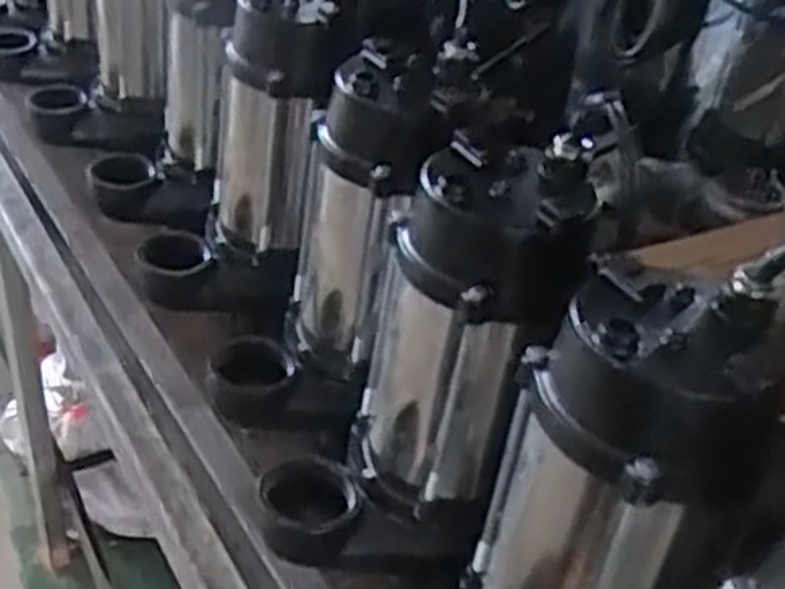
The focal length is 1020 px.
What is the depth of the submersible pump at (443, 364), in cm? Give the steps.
Edges: (592, 109), (391, 570)
True size ≈ 34.4 cm
Size in pixels = √((592 - 391)² + (570 - 109)²) = 503 px
Depth = focal length · true size / size in pixels = 1020 · 34.4 / 503 = 69.8 cm
